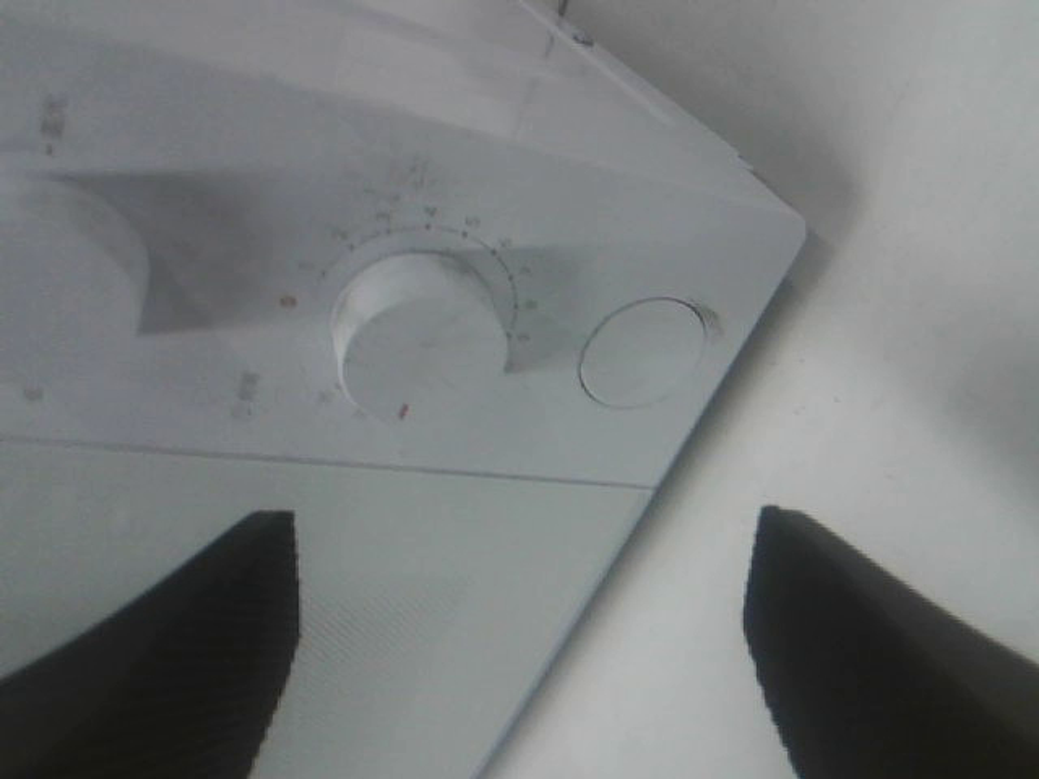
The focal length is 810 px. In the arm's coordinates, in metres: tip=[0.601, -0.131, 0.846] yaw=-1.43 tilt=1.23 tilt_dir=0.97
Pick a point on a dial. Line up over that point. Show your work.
Dial: at (424, 333)
Going straight down, the gripper lands at: (992, 588)
Offset right in the image: about -0.037 m
Offset up in the image: about 0.050 m
Image right, in the arm's axes = (cos(yaw), sin(yaw)) = (cos(-1.43), sin(-1.43)) = (0.140, -0.990)
Image up, in the arm's axes = (-sin(yaw), cos(yaw)) = (0.990, 0.140)
Move = offset right * image right + offset up * image up = -0.037 * (0.140, -0.990) + 0.050 * (0.990, 0.140) = (0.044, 0.044) m
Target = tip + move = (0.601, -0.131) + (0.044, 0.044) = (0.645, -0.087) m
Distance to move = sqrt(0.044^2 + 0.044^2) = 0.062 m
Lined up to begin with (within 0.02 m)? 0.062 >= 0.02, so no
